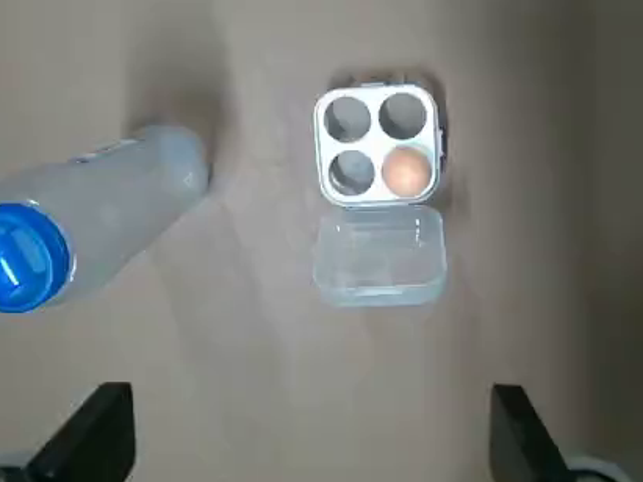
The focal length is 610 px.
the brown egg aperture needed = 42mm
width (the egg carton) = 109mm
